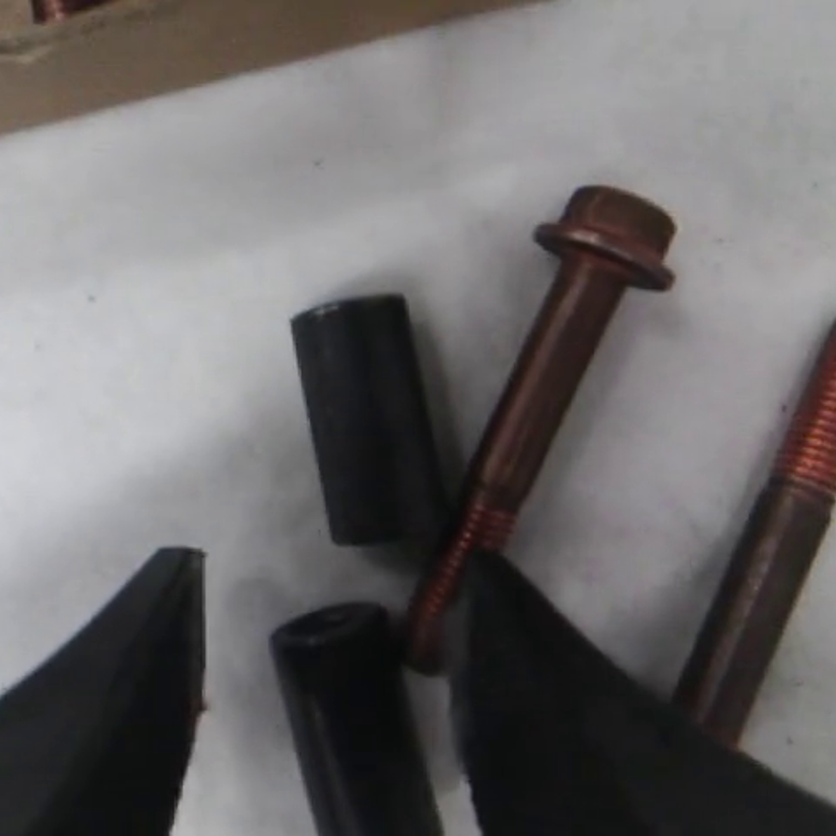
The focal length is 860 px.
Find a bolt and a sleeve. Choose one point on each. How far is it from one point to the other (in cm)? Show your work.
Bolt: pixel (540, 399), depth: about 12.4 cm
Sleeve: pixel (349, 714), depth: about 11.9 cm
Offset in the image plane: about 5.1 cm
Depth offset = 12.4 - 11.9 = 0.5 cm
Straight-line distance = sqrt(offset in the image plane^2 + depth offset^2) = sqrt(5.1^2 + 0.5^2) = 5.1 cm
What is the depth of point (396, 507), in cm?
12.3
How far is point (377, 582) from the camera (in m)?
0.134
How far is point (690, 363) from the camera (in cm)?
13.3
